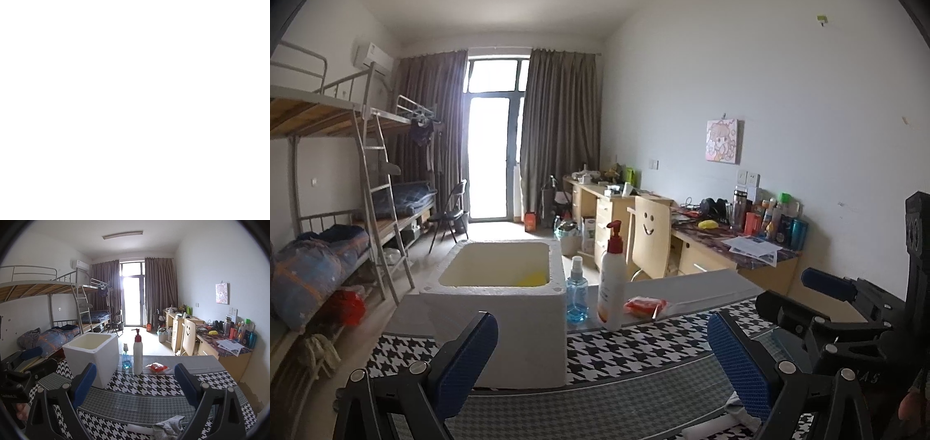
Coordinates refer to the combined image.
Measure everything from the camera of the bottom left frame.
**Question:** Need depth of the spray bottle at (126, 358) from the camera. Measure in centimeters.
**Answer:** about 45.0 cm

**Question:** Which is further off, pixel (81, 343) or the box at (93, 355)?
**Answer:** pixel (81, 343)

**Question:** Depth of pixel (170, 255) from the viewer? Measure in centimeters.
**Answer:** about 285.8 cm

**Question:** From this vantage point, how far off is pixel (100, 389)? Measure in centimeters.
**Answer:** about 33.1 cm

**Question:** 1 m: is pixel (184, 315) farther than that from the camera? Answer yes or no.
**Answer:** yes

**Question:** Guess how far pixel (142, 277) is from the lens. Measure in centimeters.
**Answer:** about 341.9 cm

